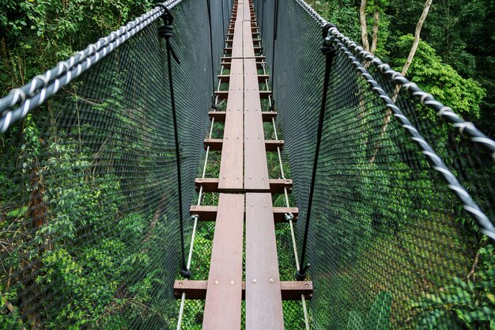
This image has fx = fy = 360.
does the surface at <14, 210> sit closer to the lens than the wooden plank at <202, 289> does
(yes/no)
yes

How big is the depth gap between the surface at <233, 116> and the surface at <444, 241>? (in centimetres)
129

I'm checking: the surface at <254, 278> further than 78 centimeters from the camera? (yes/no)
yes

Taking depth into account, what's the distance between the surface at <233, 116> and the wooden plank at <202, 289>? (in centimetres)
114

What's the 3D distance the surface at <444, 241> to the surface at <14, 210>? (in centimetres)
127

